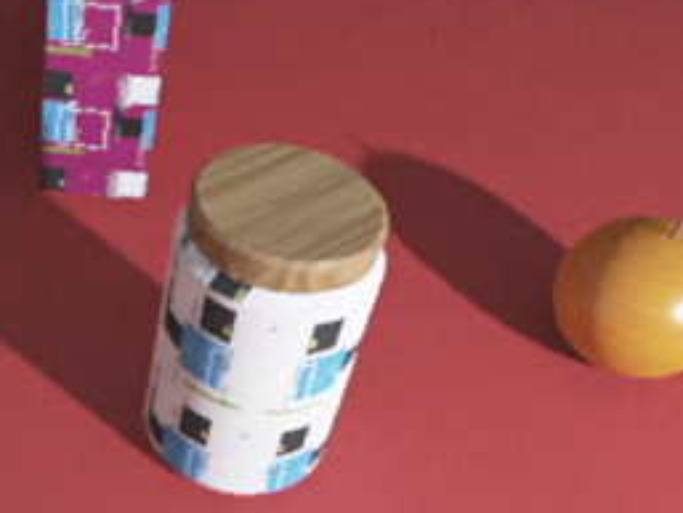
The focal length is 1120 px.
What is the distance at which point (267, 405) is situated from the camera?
41.1cm

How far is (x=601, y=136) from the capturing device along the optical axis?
0.728 m

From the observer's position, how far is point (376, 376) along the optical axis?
1.712 ft

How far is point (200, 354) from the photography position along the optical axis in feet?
1.322

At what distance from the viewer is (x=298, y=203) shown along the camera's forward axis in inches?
15.69

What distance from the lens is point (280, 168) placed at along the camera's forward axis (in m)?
0.412

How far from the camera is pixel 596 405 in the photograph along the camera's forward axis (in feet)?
1.774

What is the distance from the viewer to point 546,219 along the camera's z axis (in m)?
0.647
